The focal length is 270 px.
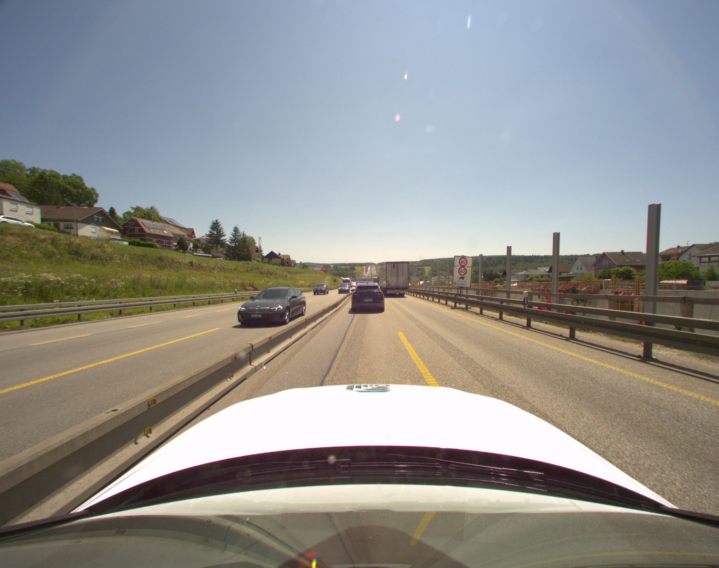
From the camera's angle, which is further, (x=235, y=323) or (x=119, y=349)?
(x=235, y=323)

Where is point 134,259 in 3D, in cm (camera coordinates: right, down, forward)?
(-3865, -380, 4521)

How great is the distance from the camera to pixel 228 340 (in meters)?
7.46

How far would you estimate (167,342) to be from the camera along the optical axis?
7.32 meters

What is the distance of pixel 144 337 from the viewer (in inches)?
321

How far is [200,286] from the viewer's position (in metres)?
29.0

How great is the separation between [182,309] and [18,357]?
1287cm

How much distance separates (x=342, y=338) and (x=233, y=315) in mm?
9168

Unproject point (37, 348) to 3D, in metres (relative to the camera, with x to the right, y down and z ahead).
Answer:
(-8.54, 1.70, 7.04)

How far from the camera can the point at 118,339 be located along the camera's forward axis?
8.04 m

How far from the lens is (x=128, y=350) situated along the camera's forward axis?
6.65 m

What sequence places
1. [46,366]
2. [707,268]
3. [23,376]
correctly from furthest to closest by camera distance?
1. [707,268]
2. [46,366]
3. [23,376]

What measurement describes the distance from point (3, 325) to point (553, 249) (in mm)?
24572

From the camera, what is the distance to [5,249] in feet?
87.8

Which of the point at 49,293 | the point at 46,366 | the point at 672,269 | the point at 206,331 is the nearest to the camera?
the point at 46,366

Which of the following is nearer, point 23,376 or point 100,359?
point 23,376

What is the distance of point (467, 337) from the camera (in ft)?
24.6

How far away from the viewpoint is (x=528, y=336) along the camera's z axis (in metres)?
7.72

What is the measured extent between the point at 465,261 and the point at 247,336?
45.6 feet

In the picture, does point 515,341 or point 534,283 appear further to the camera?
point 534,283

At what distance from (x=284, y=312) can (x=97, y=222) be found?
3184 inches

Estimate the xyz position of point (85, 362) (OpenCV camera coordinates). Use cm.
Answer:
(-571, 162, 550)

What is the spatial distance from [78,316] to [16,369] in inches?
379
